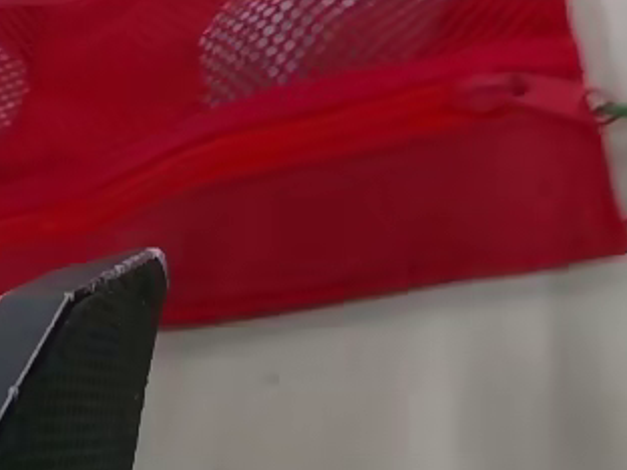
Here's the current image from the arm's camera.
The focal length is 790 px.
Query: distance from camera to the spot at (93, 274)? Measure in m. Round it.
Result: 0.08 m
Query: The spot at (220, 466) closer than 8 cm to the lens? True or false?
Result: false
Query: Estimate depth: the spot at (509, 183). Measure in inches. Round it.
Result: 6 in
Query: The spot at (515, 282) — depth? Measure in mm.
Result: 151 mm
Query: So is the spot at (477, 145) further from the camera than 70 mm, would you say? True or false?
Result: true
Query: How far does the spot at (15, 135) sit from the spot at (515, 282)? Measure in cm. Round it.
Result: 17 cm
